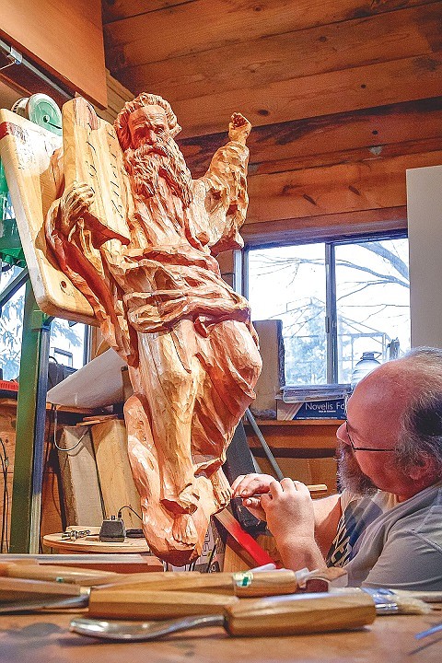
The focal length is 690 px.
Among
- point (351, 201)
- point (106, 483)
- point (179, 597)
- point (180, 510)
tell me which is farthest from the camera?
point (351, 201)

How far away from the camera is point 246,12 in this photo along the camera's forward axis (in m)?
2.51

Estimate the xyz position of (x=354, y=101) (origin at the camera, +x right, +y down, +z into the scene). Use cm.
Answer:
(53, -91, 273)

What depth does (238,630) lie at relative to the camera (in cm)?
41

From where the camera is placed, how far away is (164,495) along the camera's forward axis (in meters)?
1.05

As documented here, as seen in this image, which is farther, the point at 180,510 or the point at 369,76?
the point at 369,76

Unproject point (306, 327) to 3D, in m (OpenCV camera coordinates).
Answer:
(0.37, -0.02, 3.00)

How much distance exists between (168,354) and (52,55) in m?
1.28

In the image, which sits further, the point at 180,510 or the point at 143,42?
the point at 143,42

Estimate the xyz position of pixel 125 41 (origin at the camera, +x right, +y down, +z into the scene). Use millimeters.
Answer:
(-371, -1128, 2684)

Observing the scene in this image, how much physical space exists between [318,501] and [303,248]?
5.77 feet

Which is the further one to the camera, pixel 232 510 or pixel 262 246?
pixel 262 246

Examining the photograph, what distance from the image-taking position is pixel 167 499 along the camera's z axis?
41.2 inches

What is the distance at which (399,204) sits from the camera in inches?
109

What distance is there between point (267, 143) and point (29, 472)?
207 cm

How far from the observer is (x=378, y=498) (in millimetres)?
1229

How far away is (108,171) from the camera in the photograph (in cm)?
130

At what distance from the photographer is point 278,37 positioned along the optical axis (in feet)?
8.41

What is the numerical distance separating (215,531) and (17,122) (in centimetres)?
162

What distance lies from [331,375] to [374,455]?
1.82 meters

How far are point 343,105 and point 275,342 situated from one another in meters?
0.99

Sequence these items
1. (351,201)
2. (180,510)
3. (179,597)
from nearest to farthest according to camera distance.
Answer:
(179,597), (180,510), (351,201)

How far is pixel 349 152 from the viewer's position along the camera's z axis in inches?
114
